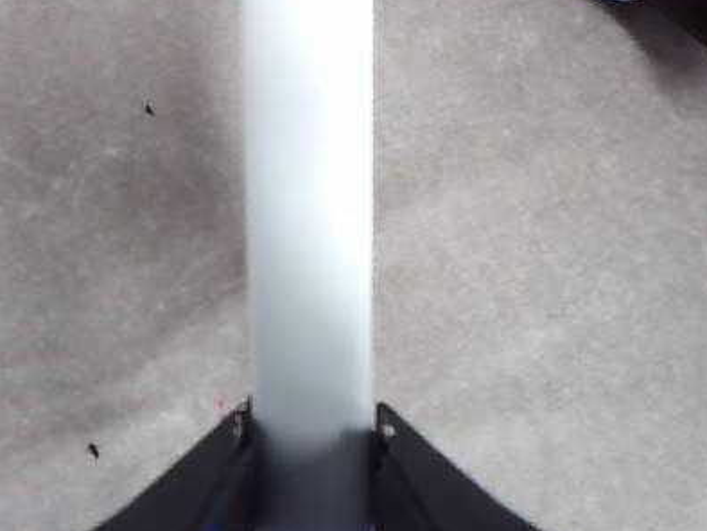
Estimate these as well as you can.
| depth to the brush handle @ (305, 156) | 10.9 centimeters. |
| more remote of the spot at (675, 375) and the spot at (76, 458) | The spot at (675, 375). |
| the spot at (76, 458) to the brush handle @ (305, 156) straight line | 18.5 centimeters. |
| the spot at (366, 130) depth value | 11.2 centimeters. |
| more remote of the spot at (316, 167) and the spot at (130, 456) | The spot at (130, 456). |
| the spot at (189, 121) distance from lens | 29.3 centimeters. |
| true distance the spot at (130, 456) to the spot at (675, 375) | 19.6 centimeters. |
